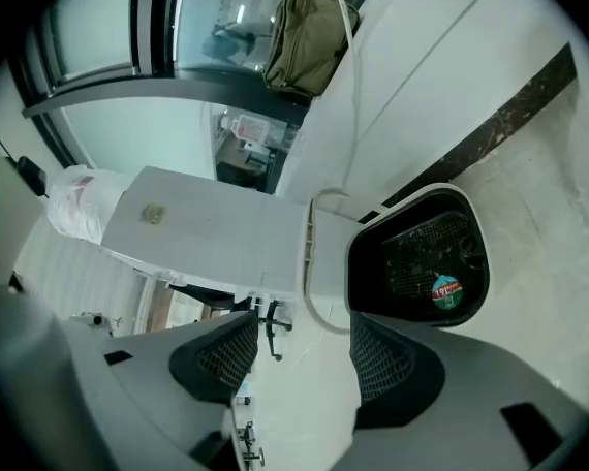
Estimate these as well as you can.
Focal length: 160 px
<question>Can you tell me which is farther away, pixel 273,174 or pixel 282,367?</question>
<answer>pixel 282,367</answer>
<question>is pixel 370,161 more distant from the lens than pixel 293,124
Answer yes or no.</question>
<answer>no</answer>
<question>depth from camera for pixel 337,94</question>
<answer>9.1 inches</answer>
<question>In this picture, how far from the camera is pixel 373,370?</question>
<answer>2.3 inches</answer>
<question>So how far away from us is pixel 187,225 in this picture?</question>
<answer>13.7 inches</answer>
